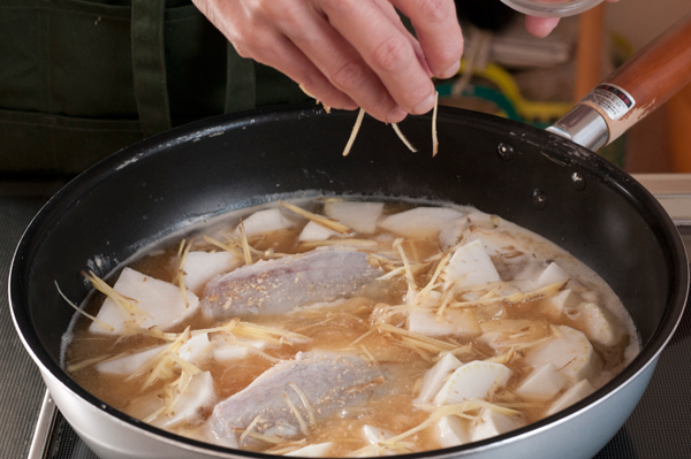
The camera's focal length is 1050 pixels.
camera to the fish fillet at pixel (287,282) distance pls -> 435 millimetres
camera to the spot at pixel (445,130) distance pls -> 473 millimetres
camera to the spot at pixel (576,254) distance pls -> 455 millimetres
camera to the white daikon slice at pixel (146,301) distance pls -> 432 millimetres
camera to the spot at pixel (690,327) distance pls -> 426 millimetres
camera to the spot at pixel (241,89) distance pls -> 498 millimetres
